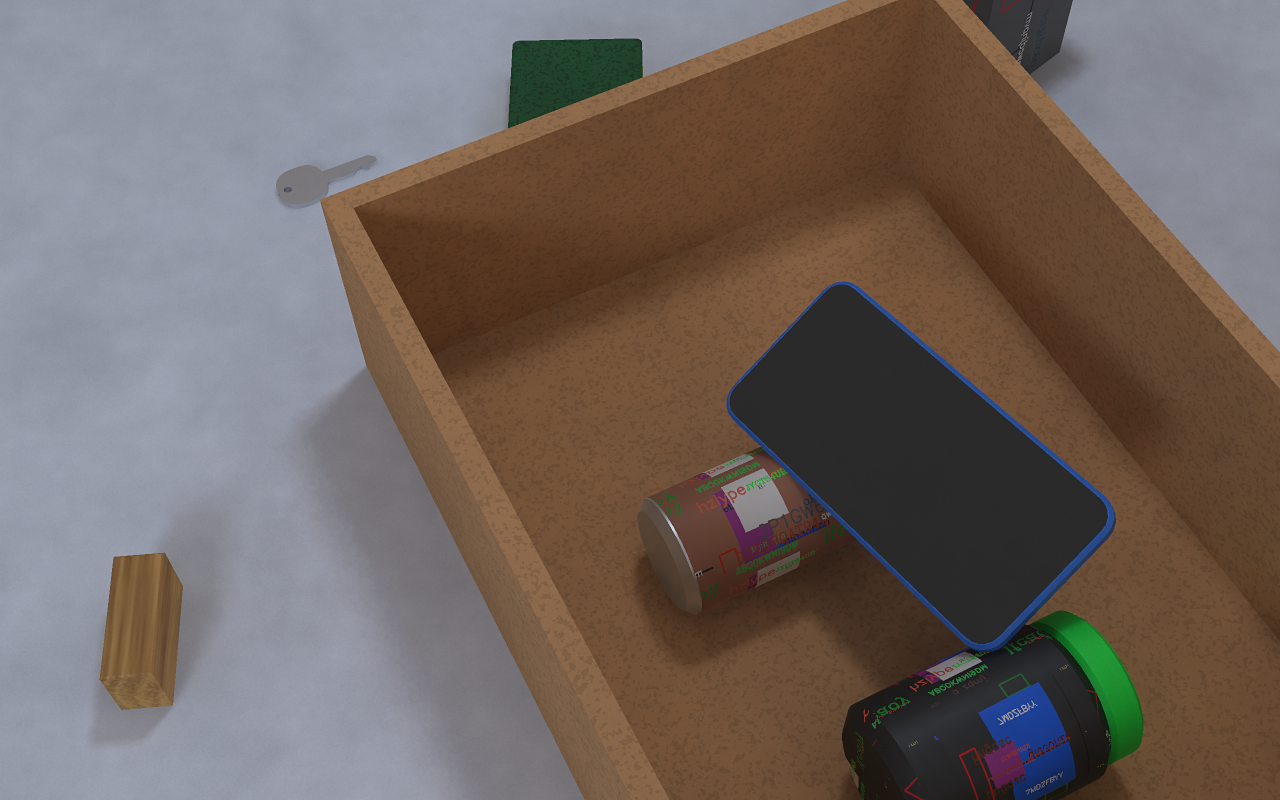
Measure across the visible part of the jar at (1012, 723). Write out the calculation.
Real size ≈ 11.1 cm
Opposite edges: (857, 787), (1129, 676)
Apparent size = √((1129 - 857)² + (787 - 676)²) = 294 px
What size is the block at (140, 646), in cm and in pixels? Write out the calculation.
Real size ≈ 6.4 cm
Opposite edges: (135, 708), (148, 554)
Apparent size = √((148 - 135)² + (708 - 554)²) = 155 px
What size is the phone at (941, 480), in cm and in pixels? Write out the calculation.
Real size ≈ 15.9 cm
Opposite edges: (786, 330), (1056, 591)
Apparent size = √((1056 - 786)² + (591 - 330)²) = 376 px
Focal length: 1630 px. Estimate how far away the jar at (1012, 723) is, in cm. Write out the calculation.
Distance = focal length × real size / apparent size = 1630 × 11.1 / 294 = 61.5 cm
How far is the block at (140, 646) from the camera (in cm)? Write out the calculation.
Distance = focal length × real size / apparent size = 1630 × 6.4 / 155 = 67.3 cm
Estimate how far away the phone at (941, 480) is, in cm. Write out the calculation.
Distance = focal length × real size / apparent size = 1630 × 15.9 / 376 = 68.9 cm
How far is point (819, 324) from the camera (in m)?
0.686
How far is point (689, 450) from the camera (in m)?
0.743
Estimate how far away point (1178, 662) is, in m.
0.679
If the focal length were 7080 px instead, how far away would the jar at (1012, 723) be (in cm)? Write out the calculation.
Distance = focal length × real size / apparent size = 7080 × 11.1 / 294 = 267.3 cm
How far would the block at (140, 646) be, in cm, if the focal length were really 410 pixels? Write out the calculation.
Distance = focal length × real size / apparent size = 410 × 6.4 / 155 = 16.9 cm
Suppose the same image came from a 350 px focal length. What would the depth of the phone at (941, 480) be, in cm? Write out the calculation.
Distance = focal length × real size / apparent size = 350 × 15.9 / 376 = 14.8 cm
